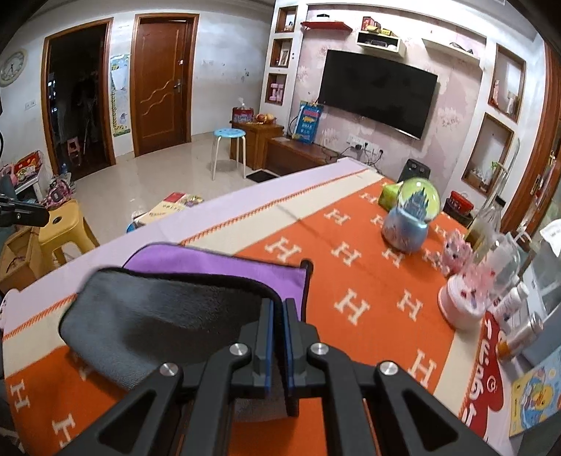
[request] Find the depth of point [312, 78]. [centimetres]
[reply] 202.1 cm from the camera.
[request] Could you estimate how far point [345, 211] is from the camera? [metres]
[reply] Roughly 0.515 m.
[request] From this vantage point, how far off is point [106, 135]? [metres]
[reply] Around 2.120 m.
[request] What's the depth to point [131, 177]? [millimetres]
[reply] Somewhere near 2078 mm.
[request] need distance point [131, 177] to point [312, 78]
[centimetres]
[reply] Best guess: 225.2 cm.
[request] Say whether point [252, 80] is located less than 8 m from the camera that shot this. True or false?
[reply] True.
